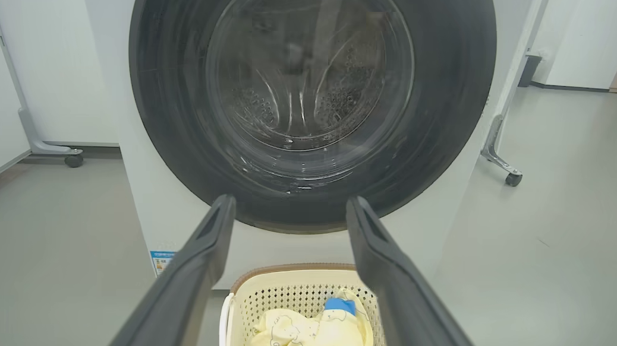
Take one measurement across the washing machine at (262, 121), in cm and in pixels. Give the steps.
Actual size ≈ 55.7 cm
Edges: (116, 121), (490, 121)
Size in the image = 490 − 116 = 374 px
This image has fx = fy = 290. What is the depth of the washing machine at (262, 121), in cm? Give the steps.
Depth = focal length × actual size ÷ size in the image = 290 × 55.7 ÷ 374 = 43.2 cm
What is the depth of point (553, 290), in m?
0.669
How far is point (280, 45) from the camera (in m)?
0.417
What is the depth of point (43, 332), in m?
0.543
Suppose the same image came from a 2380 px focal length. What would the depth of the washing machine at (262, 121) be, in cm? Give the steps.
Depth = focal length × actual size ÷ size in the image = 2380 × 55.7 ÷ 374 = 354.5 cm
